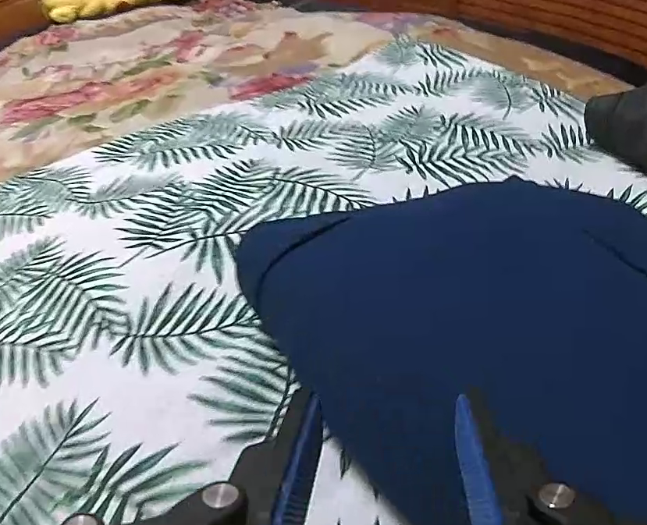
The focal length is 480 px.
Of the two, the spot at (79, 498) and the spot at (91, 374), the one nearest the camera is the spot at (79, 498).
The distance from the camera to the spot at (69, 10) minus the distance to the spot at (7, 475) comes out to 1019 mm.
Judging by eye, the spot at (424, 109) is 537 mm from the camera.
